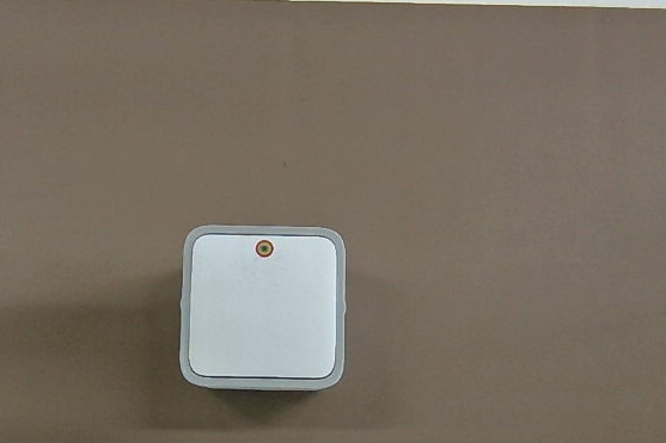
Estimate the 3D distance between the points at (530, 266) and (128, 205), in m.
0.44
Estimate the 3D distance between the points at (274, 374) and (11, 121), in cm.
42.5
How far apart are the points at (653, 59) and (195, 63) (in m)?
0.52
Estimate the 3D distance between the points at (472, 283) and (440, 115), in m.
0.20
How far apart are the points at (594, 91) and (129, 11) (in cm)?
53.2
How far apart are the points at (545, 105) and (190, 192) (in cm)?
41.0
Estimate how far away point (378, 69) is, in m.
0.93
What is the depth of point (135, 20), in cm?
92.9
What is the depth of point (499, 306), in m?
0.89
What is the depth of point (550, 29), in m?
0.93
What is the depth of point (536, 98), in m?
0.92
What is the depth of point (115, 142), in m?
0.90
